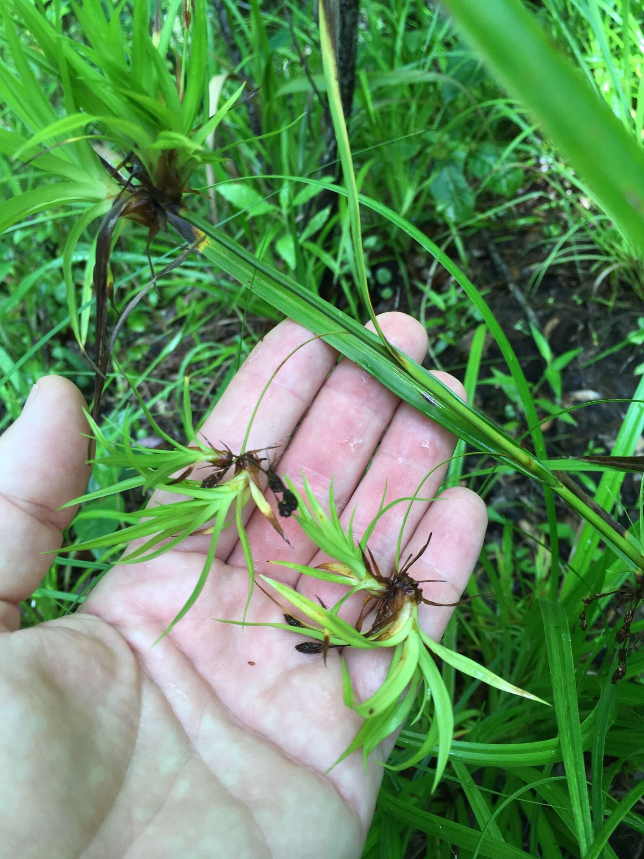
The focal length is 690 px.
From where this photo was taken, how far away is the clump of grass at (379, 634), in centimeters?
19.9
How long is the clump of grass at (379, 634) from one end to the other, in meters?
0.088
